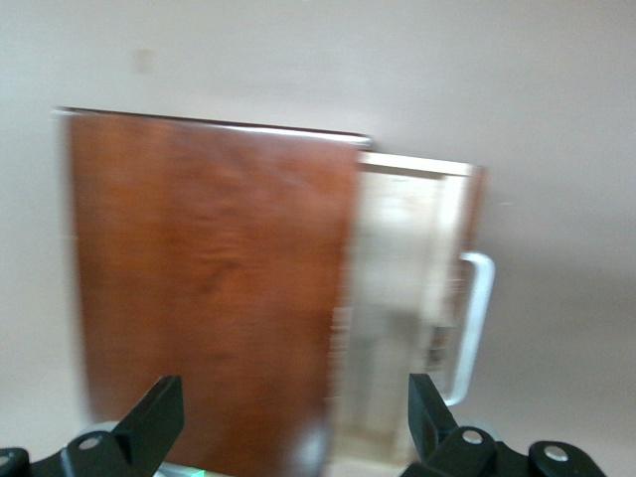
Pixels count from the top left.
Tell me how far into the scene pixel 551,314 sits, measured from the camera. Use centimeters.
50.4 centimeters
Distance between the point at 209,278 and pixel 364,139 please
Use centimeters.
17.6 centimeters
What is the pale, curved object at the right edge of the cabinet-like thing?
It is a light-colored handle.
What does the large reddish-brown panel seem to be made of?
Wood, or something with a wood-look finish
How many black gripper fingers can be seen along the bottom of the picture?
Two
